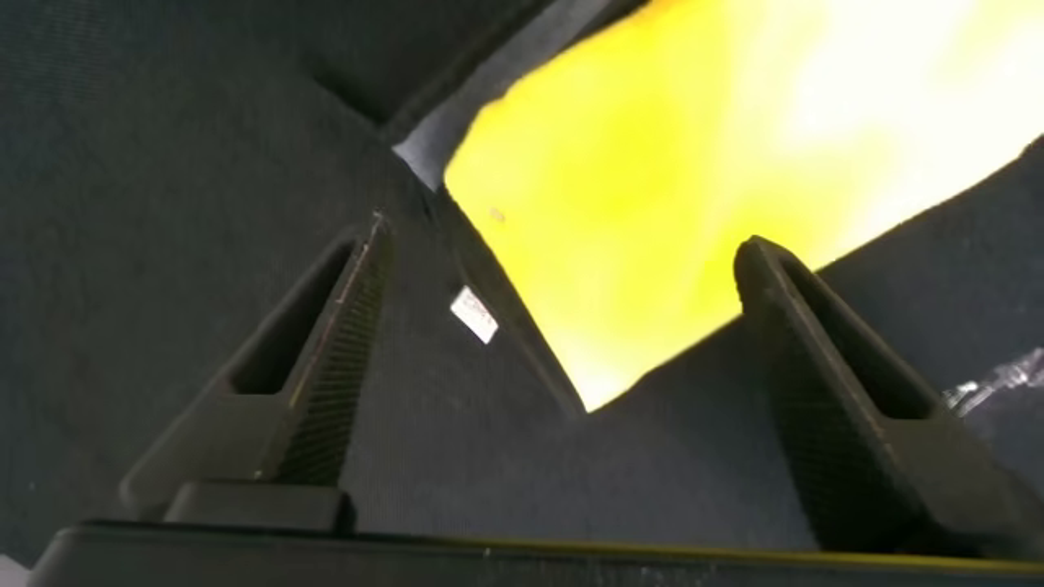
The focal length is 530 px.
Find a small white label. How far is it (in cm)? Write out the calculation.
Pixel: (473, 313)
Edges: (457, 296), (494, 333)
Apparent size = √((494 - 457)² + (333 - 296)²) = 52 px
Real size ≈ 2.4 cm
Depth = focal length · real size / apparent size = 530 · 2.4 / 52 = 24.5 cm
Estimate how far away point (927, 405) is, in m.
0.084
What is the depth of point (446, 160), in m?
0.212
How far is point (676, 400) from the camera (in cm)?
25.0
